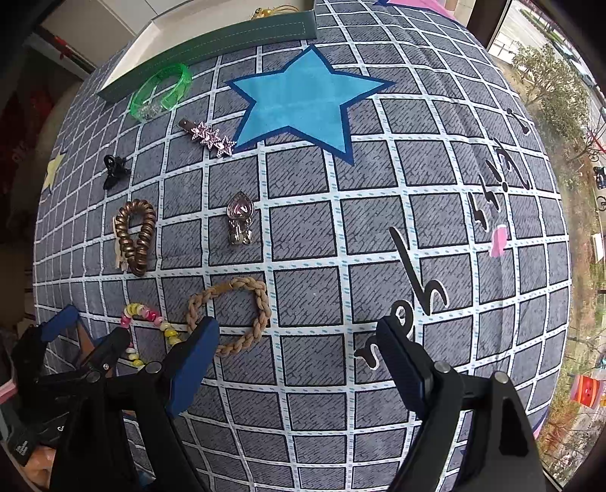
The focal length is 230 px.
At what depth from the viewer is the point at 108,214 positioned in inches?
6.67

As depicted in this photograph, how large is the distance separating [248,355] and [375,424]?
0.10 meters

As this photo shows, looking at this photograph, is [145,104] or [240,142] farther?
[145,104]

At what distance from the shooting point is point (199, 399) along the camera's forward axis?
5.57 inches

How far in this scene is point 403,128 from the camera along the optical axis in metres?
0.13

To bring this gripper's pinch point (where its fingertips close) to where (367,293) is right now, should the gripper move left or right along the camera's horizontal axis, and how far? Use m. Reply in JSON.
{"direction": "right", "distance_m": 0.039}

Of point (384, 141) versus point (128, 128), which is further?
point (128, 128)

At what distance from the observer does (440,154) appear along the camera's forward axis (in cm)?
12.4

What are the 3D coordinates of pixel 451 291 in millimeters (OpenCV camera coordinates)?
(94, 20, 119)

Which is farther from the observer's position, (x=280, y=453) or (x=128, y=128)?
(x=128, y=128)

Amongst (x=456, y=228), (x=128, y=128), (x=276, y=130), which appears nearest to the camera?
(x=456, y=228)

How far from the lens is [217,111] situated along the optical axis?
0.509ft

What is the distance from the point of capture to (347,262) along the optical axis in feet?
0.43

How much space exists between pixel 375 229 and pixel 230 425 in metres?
0.17

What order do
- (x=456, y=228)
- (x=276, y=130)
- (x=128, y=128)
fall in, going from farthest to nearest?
(x=128, y=128) → (x=276, y=130) → (x=456, y=228)

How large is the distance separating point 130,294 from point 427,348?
223 mm

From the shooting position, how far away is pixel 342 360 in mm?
128

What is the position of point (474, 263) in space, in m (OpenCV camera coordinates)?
(0.112, 0.003, 0.116)

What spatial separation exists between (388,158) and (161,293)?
18.3 cm

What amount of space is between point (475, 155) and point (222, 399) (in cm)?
25.3

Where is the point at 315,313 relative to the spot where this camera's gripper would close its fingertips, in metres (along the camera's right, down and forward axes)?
(0.010, -0.005, 0.003)

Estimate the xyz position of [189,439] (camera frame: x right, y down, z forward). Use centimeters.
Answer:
(-9.4, 16.0, 14.2)

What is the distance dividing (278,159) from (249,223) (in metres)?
0.05

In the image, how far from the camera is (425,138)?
12.6cm

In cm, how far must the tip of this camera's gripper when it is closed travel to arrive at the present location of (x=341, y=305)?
2.6

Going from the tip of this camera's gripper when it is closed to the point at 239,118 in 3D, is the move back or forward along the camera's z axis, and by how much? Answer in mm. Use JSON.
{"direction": "forward", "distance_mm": 21}

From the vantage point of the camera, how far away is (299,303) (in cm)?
13.4
